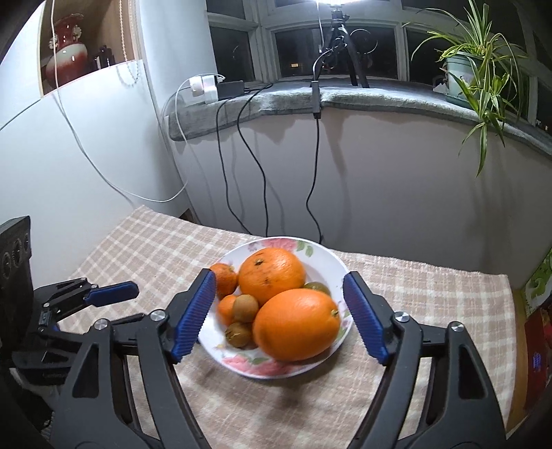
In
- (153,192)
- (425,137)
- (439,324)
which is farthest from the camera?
(153,192)

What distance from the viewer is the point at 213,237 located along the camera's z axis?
0.351 m

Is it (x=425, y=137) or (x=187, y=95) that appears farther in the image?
(x=187, y=95)

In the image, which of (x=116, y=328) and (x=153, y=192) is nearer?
(x=116, y=328)

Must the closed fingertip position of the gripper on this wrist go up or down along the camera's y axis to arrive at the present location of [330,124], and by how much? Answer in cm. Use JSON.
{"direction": "up", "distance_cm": 20.7}

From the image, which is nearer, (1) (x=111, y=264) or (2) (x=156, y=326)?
(2) (x=156, y=326)

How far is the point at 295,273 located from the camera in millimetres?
209

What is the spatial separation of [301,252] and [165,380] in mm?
233

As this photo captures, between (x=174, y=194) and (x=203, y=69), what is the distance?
1.485 ft

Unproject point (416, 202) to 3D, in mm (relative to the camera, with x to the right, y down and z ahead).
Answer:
(280, -32, 363)

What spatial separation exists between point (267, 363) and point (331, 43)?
514mm

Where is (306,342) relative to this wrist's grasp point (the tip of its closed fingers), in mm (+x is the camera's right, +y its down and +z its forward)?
(20, 55, 8)

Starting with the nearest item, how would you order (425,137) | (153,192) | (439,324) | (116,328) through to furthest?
(116,328) < (439,324) < (425,137) < (153,192)

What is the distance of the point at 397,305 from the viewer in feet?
0.678

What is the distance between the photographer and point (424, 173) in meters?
0.322

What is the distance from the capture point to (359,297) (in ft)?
0.297

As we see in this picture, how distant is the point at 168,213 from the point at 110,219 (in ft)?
0.672

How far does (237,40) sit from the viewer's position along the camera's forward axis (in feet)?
2.541

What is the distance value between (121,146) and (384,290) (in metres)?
0.623

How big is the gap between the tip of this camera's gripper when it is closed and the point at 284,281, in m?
0.074

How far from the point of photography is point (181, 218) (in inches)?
26.62

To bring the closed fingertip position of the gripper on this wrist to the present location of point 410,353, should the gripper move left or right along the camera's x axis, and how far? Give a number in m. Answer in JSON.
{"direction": "right", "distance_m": 0.044}

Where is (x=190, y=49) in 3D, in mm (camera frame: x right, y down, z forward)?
(-292, -561, 493)

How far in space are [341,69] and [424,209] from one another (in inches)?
35.47

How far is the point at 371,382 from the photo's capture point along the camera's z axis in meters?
0.147

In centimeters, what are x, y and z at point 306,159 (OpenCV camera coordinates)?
(5.8, -11.9, 41.6)

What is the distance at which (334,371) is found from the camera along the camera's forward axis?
0.166 meters
